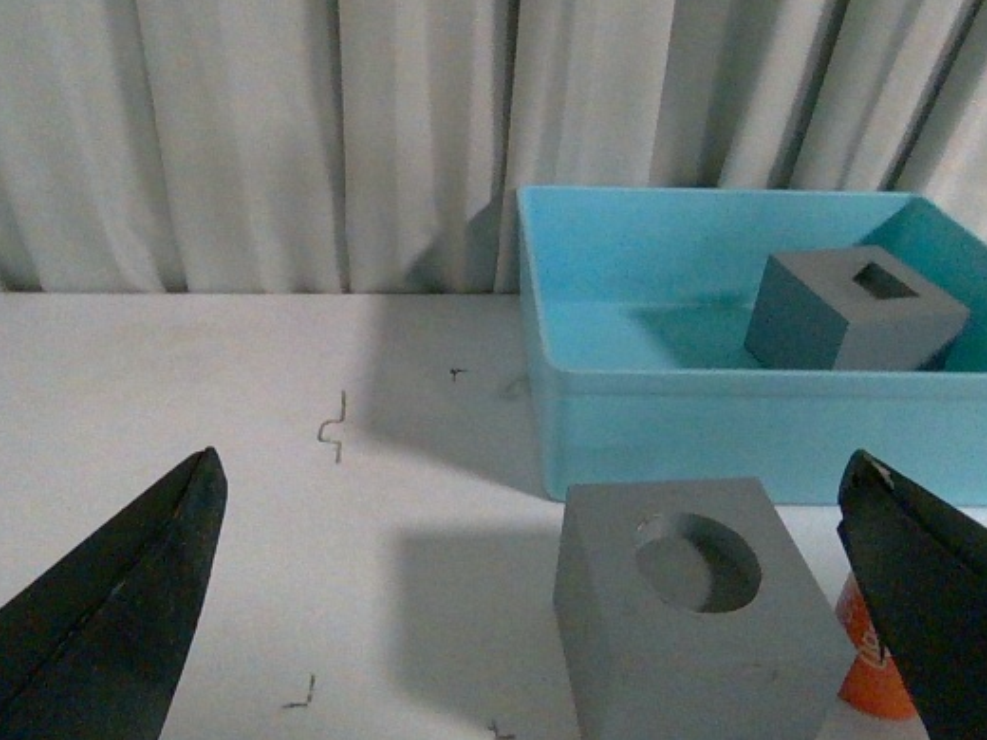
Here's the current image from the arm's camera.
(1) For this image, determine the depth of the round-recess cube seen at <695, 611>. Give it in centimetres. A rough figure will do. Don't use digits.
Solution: thirty centimetres
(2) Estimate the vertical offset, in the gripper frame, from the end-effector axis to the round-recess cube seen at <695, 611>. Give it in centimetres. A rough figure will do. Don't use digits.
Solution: down nineteen centimetres
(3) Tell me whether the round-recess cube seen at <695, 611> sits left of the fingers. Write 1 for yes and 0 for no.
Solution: 0
